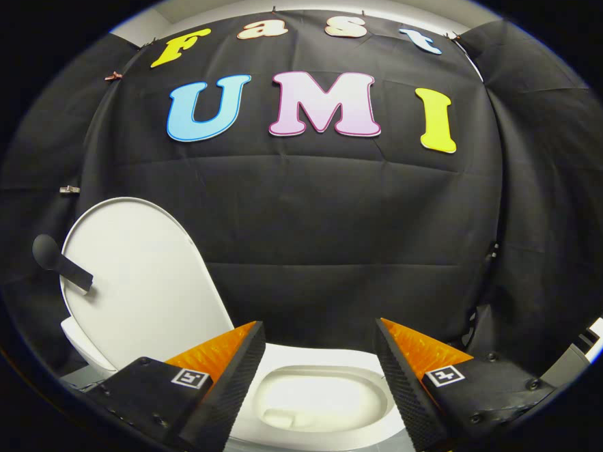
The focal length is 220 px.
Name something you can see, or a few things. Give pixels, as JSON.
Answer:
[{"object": "white toilet seat", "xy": [322, 433]}, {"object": "black handle", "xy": [64, 263]}, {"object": "open bowl", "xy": [315, 395]}, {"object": "white toilet lid", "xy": [141, 279]}]

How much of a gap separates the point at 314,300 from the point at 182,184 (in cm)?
63.0

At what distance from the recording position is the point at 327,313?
2.324 ft

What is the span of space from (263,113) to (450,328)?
48.86 inches

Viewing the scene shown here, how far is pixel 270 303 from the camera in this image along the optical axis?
27.75 inches

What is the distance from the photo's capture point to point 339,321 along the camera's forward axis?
71.2 centimetres

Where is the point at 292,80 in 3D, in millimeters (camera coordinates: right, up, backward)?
(-46, 598, -638)

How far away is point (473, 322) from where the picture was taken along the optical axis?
74.3 cm

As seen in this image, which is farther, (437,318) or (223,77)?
(437,318)

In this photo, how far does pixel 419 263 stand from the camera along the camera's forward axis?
0.69 metres

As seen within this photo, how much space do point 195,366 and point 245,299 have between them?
674 millimetres

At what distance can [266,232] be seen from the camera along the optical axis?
2.259ft

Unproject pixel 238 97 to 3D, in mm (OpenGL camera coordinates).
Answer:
(-232, 517, -646)

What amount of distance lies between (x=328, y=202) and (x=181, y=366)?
640 mm

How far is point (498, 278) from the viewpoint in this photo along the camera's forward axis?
646 mm

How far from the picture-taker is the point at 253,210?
0.68m
